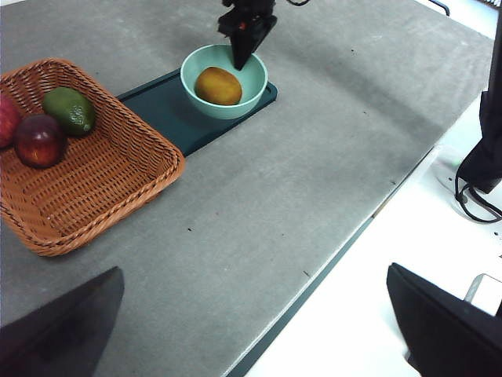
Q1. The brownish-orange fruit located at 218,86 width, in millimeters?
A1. 73 mm

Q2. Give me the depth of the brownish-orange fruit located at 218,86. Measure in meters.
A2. 0.548 m

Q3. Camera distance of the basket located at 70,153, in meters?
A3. 0.490 m

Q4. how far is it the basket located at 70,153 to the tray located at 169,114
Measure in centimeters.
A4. 15.8 cm

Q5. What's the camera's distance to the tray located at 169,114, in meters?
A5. 0.574 m

